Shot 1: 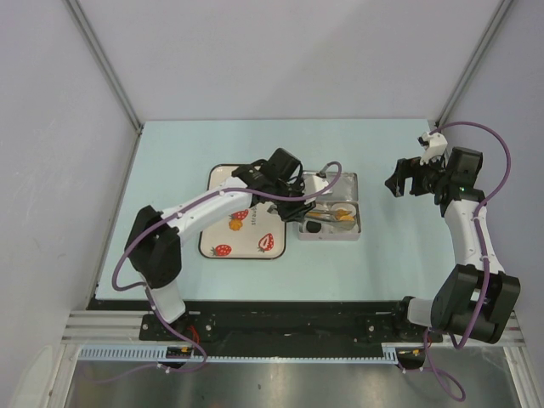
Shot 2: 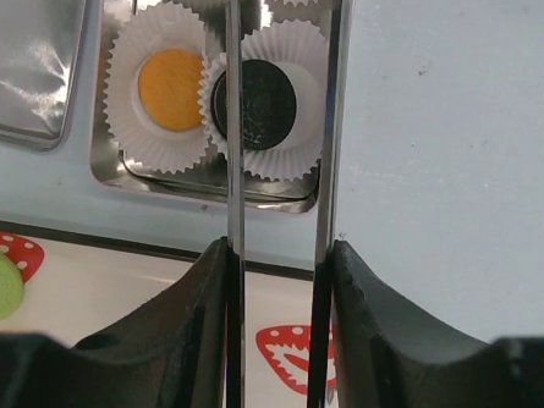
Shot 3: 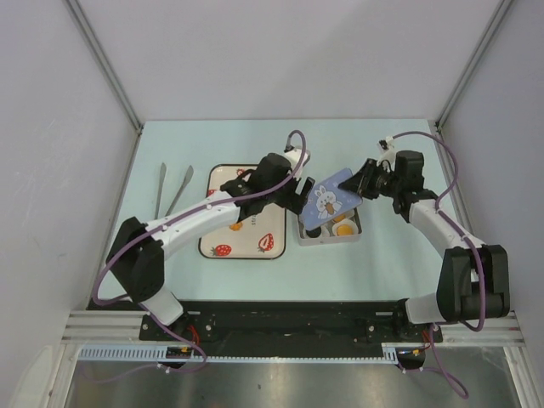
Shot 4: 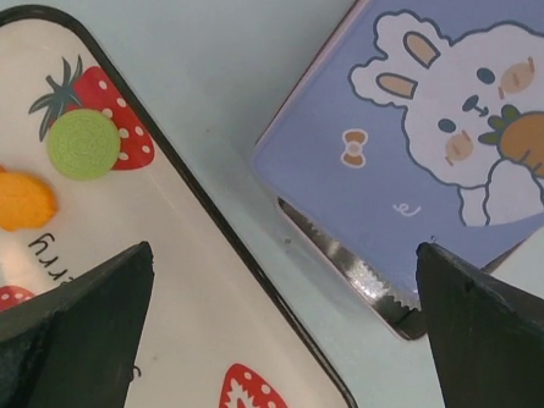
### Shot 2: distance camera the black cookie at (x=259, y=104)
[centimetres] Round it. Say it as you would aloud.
Twenty-four centimetres.

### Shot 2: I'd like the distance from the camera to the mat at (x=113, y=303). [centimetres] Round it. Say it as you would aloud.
Twenty-nine centimetres.

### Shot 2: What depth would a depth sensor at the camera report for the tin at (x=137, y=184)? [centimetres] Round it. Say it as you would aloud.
Twenty-five centimetres.

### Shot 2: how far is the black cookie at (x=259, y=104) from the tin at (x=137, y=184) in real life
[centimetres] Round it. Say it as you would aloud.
Seven centimetres.

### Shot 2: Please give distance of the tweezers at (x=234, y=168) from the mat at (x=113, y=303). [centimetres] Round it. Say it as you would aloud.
Twelve centimetres.

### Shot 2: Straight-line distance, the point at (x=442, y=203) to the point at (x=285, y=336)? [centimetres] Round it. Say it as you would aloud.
Twelve centimetres.

